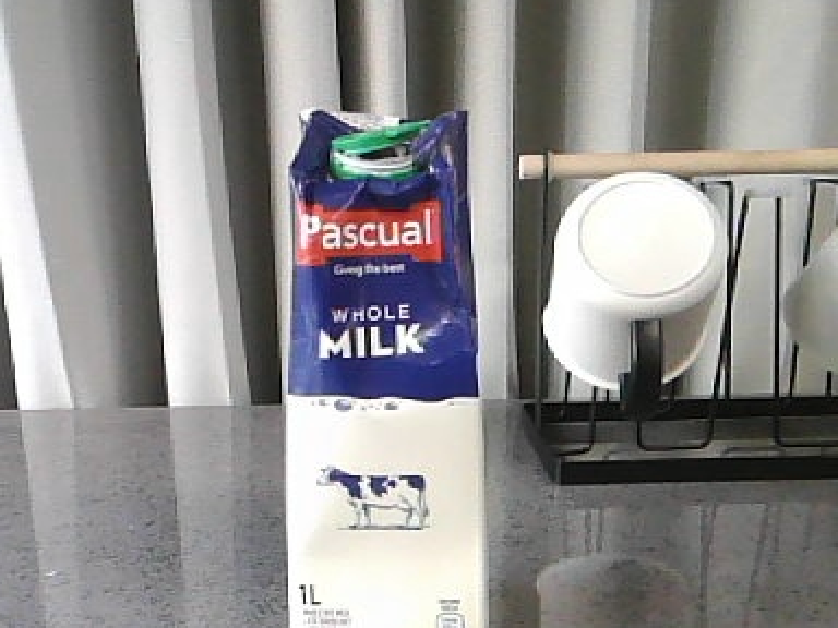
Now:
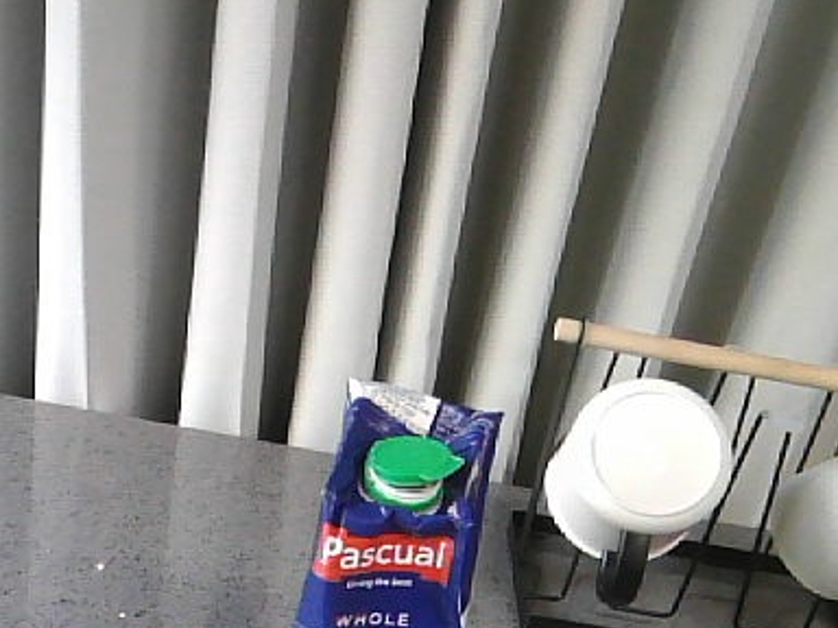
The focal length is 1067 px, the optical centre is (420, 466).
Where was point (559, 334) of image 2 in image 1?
[524, 173]
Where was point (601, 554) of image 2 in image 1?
[616, 384]
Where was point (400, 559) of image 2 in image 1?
[386, 240]
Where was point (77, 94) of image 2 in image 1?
[7, 75]
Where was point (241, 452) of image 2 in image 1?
[235, 413]
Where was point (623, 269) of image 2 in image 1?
[577, 145]
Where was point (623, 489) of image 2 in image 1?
[620, 275]
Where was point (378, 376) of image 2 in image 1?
hidden
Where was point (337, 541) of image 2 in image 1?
[314, 220]
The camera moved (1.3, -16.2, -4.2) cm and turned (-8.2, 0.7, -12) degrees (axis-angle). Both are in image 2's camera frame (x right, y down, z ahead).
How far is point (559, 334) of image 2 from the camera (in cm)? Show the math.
Match in image 1: (524, 173)
Lens distortion: small
Without the rotation = (524, 173) rotated by (8.2, -0.7, 12) degrees = (594, 31)
Shift in y = 31 - 334 = -303 px
Pixels from centre = 31 - 466 = -435 px
Depth = (focal length * move down - pixels from centre * move ahead) / shift = (1067 * (-16.2) - (-435) * (-4.2)) / (-303) = (-17285.4 - 1827) / (-303) = -19112.4 / (-303) = 63.1 cm
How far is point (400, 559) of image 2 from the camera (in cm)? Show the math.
Match in image 1: (386, 240)
Lens distortion: small
Without the rotation = (386, 240) rotated by (8.2, -0.7, 12) degrees = (437, 72)
Shift in y = 72 - 559 = -487 px
Pixels from centre = 72 - 466 = -394 px
Depth = (focal length * move down - pixels from centre * move ahead) / shift = (1067 * (-16.2) - (-394) * (-4.2)) / (-487) = (-17285.4 - 1654.8) / (-487) = -18940.2 / (-487) = 38.9 cm
